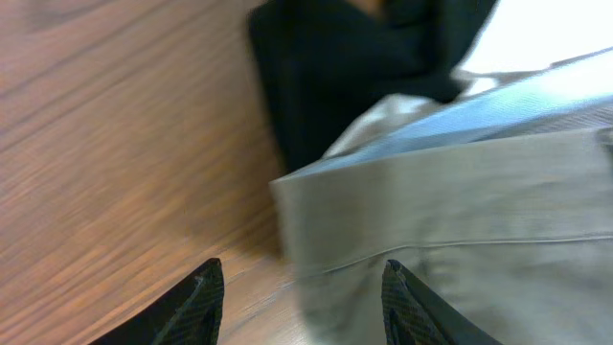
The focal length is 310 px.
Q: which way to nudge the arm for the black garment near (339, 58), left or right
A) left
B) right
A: B
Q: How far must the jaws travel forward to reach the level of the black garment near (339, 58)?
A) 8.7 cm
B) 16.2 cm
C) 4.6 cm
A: A
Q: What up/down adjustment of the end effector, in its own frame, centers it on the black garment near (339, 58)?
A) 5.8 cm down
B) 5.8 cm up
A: B
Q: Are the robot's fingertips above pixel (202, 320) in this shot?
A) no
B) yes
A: B
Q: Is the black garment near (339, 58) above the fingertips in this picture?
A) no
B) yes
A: B
